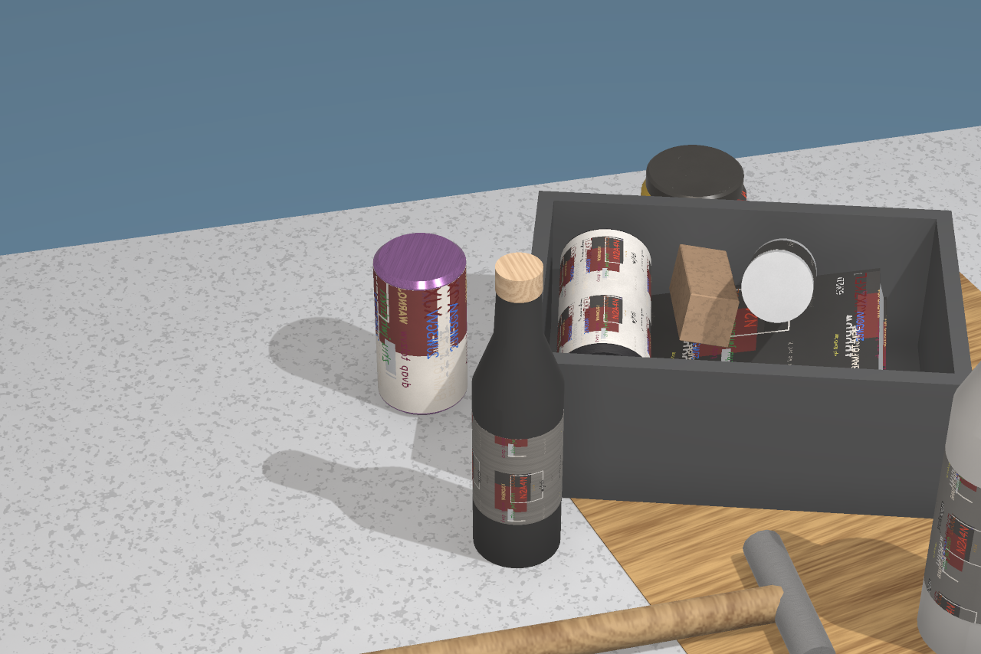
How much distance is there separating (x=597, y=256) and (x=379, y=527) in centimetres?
24.8

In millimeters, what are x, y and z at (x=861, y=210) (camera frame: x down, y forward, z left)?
(-84, 1647, -269)

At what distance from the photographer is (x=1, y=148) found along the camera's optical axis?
135.04 inches

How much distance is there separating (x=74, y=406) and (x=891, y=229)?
24.00 inches

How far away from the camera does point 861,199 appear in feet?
6.133

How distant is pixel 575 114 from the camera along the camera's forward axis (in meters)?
3.502

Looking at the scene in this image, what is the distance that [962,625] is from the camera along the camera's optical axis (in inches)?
56.56

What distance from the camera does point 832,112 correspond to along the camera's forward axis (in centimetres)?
350.5

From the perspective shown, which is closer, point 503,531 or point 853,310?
point 503,531

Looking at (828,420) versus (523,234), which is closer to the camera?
(828,420)

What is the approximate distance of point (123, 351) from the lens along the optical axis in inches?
67.45

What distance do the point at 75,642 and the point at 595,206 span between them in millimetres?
489

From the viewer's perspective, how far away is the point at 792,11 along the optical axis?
3747mm

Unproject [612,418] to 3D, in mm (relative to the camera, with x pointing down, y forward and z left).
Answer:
(62, 1534, -83)

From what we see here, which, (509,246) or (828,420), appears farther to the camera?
(509,246)

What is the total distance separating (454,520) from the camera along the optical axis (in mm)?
1566

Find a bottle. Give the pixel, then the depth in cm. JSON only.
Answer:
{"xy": [517, 426], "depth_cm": 145.1}

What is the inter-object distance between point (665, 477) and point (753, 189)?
0.397 metres
